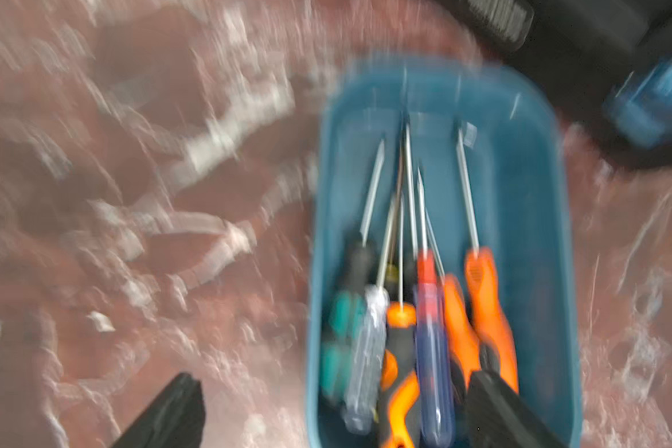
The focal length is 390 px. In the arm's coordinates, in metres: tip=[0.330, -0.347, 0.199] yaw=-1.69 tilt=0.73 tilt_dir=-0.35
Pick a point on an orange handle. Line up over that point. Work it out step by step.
Orange handle: at (489, 322)
Going straight down, the gripper lands at: (282, 309)
Error right in the image ≈ 0.144 m
Error up in the image ≈ -0.009 m
Image right, in the arm's axes = (cos(yaw), sin(yaw)) = (cos(-1.69), sin(-1.69)) = (-0.119, -0.993)
Image up, in the arm's axes = (-sin(yaw), cos(yaw)) = (0.993, -0.119)
Move = error right * image right + error up * image up = 0.144 * (-0.119, -0.993) + (-0.009) * (0.993, -0.119) = (-0.026, -0.142) m
Goal = tip + move = (0.330, -0.347) + (-0.026, -0.142) = (0.304, -0.489) m
Distance to move = sqrt((-0.026)^2 + (-0.142)^2) = 0.144 m
Lined up to begin with (within 0.02 m)? 0.144 >= 0.02, so no
